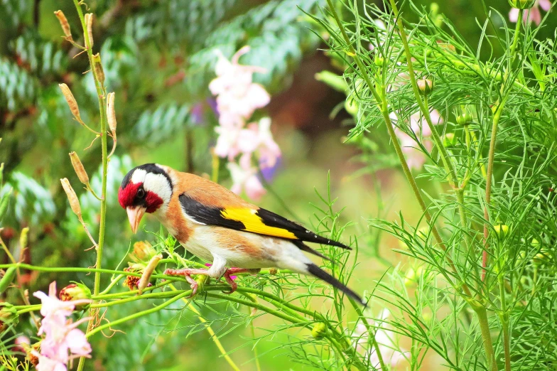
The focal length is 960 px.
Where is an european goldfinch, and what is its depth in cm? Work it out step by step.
Position in the image: (220, 225)
Edge pixels: (122, 185), (363, 302)
Span in pixels = √((363 − 122)² + (302 − 185)²) = 268 px
Actual span ≈ 12.7 cm
Distance = focal length × actual span ÷ span in pixels = 960 × 12.7 ÷ 268 = 45.5 cm
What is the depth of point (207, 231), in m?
0.46
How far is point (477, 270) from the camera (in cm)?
36.5
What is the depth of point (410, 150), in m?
0.59
